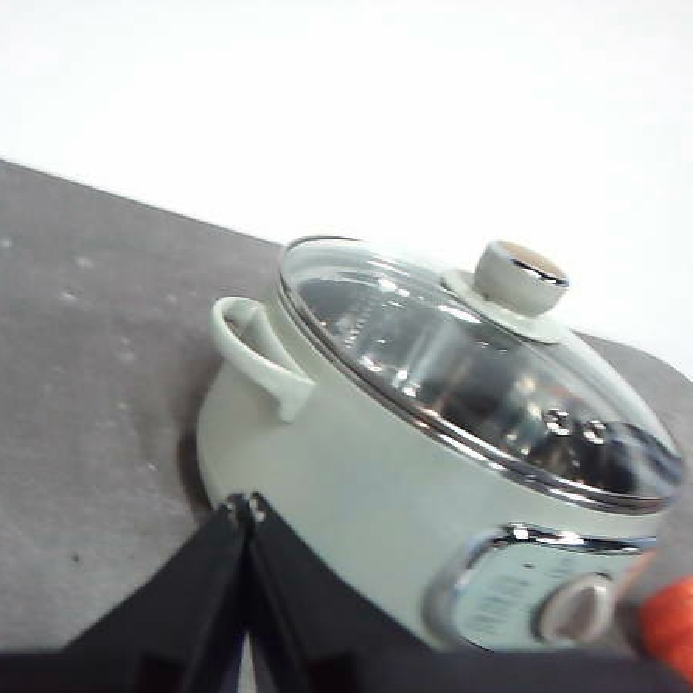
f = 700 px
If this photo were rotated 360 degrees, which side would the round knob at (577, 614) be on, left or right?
Right.
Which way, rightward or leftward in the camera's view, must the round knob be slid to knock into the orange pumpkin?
Rightward.
